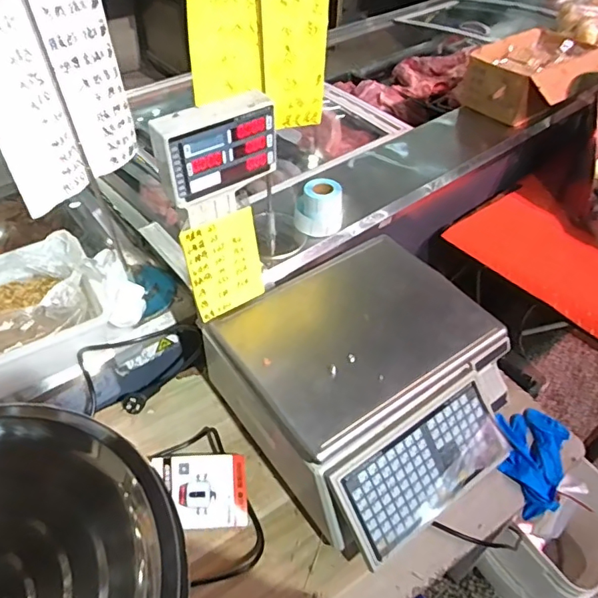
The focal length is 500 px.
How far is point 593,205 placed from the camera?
4.076 ft

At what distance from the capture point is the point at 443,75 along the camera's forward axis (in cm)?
212.8

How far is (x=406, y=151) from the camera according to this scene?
124.4cm

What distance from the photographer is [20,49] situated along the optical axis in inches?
22.92

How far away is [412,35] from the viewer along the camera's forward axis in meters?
2.370

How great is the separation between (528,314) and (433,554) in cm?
140.3

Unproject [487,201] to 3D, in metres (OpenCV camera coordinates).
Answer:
(0.519, -0.269, 1.387)

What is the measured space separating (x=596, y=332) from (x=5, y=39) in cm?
115.6

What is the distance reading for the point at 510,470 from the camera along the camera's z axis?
796 mm

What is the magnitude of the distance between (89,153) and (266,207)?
16.00 inches

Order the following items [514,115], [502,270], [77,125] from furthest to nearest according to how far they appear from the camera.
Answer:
[514,115]
[502,270]
[77,125]

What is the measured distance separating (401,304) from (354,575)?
38.9 centimetres

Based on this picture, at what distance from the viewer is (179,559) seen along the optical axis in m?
0.483

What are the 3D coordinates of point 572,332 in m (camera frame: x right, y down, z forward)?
(1.042, 0.128, 1.917)

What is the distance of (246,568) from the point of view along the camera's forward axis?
69.3cm

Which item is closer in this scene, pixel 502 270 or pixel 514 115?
pixel 502 270

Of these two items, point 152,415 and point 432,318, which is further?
point 152,415

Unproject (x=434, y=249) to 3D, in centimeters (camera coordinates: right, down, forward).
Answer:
(39.1, -14.4, 145.7)

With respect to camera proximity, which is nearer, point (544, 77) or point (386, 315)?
point (386, 315)

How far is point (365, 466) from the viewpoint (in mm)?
640

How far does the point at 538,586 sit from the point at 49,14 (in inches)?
56.97

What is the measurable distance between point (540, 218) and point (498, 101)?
0.327m

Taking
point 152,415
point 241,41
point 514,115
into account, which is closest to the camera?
point 241,41
